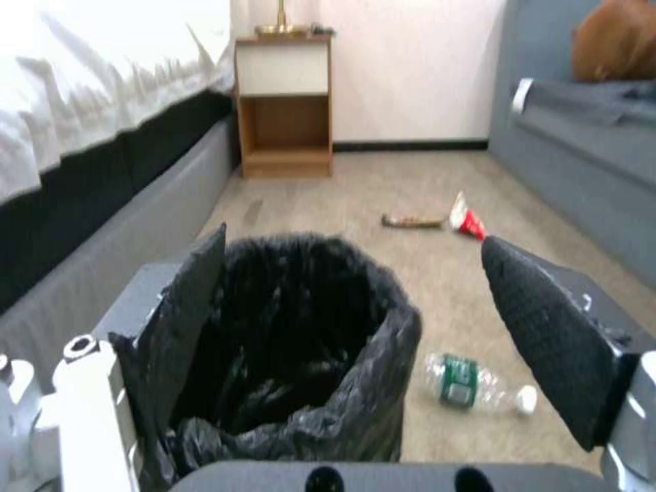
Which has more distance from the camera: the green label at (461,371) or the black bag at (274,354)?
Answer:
the green label
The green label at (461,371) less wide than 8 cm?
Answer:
yes
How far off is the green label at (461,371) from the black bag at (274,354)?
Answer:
32.8 cm
